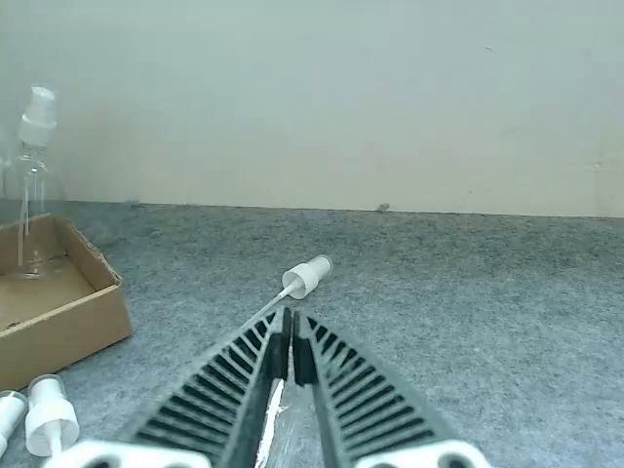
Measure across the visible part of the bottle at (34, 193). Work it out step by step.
Real size ≈ 15.0 cm
Edge pixels: (34, 87), (34, 277)
Apparent size = 277 − 87 = 190 px
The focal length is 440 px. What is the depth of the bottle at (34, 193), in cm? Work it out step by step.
Distance from the camera = focal length × real size ÷ apparent size = 440 × 15.0 ÷ 190 = 34.7 cm
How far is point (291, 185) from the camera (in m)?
0.448
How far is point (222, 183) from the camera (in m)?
0.455
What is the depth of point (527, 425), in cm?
23.1
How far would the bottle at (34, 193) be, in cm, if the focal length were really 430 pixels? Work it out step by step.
Distance from the camera = focal length × real size ÷ apparent size = 430 × 15.0 ÷ 190 = 33.9 cm
